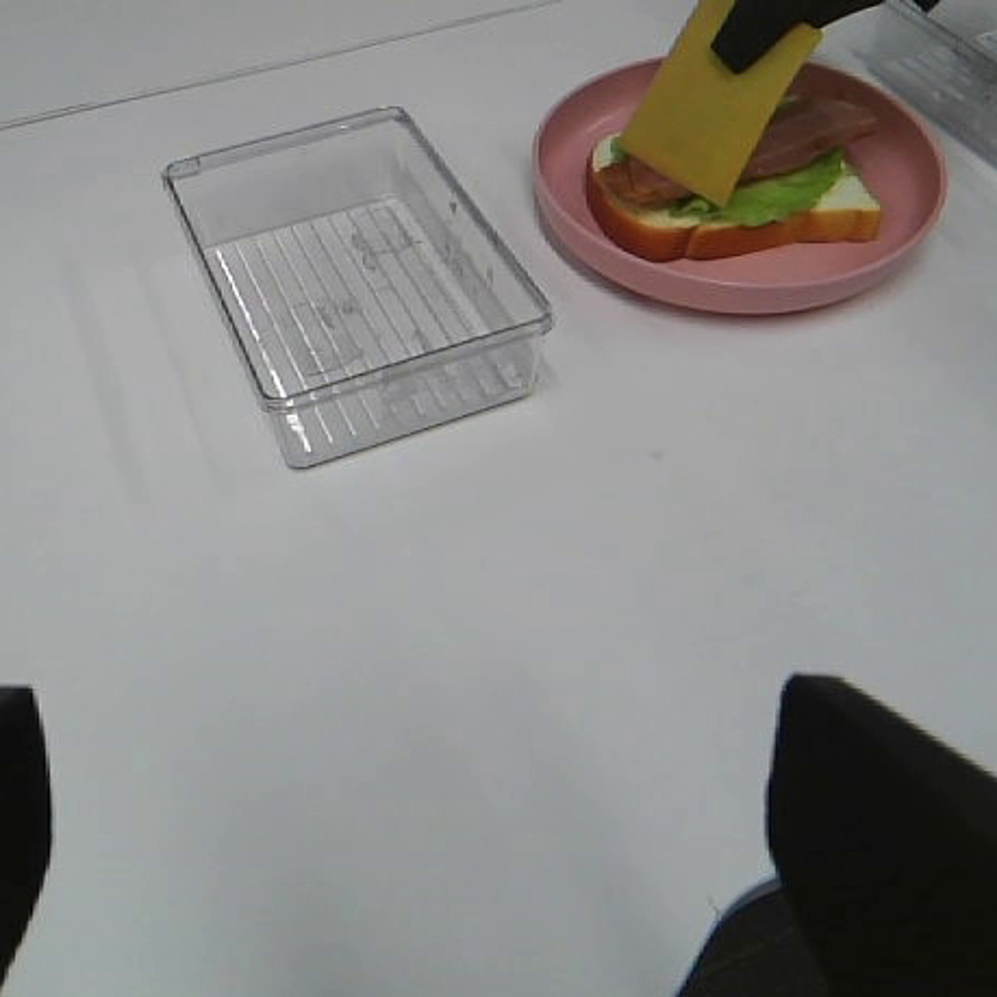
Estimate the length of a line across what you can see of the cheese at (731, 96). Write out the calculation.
Physical size ≈ 5.9 cm
Edges: (667, 59), (770, 119)
Size in the image = √((770 - 667)² + (119 - 59)²) = 119 px
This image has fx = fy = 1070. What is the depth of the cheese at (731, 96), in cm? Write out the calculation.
Distance from the camera = focal length · physical size / size in the image = 1070 · 5.9 / 119 = 53.1 cm
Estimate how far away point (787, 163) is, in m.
0.55
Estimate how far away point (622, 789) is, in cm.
37.3
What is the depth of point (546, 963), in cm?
33.7
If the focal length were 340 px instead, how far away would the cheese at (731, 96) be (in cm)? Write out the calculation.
Distance from the camera = focal length · physical size / size in the image = 340 · 5.9 / 119 = 16.9 cm
